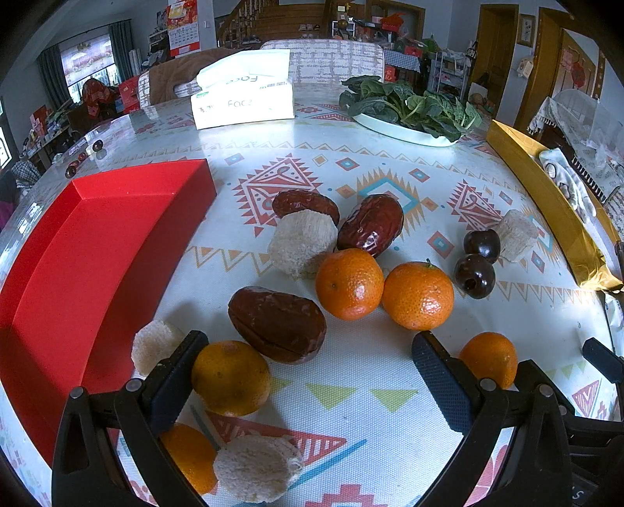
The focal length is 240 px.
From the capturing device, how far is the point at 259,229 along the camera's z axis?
157 millimetres

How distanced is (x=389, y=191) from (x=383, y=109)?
5.51 inches

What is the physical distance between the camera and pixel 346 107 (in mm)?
282

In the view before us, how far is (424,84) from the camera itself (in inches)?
102.86

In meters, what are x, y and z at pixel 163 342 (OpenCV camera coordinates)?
(-0.069, 0.038, 0.093)

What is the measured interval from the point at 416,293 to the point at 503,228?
0.369ft

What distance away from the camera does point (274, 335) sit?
9.1 cm

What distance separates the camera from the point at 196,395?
95 millimetres

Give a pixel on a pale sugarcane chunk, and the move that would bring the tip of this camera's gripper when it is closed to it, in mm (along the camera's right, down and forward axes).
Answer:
(304, 242), offset (-3, -45, -14)

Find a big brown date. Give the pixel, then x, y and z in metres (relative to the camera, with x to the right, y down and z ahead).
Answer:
[276,323], at (-0.014, 0.024, 0.093)

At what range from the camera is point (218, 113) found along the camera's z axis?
25.5 cm

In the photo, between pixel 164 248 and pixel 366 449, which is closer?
pixel 366 449

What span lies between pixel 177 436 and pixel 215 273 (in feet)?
0.312

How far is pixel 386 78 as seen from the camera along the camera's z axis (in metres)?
1.490

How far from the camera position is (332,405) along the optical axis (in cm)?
9.5

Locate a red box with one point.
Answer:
[78,250]

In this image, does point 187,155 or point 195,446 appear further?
point 187,155

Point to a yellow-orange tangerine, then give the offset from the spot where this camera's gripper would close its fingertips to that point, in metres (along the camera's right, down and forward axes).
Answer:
(231,377), offset (-0.029, 0.007, -0.054)

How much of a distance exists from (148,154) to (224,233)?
0.229 m

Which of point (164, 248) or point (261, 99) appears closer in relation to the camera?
point (164, 248)

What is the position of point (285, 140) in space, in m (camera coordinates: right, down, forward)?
(-0.029, -0.135, 0.239)
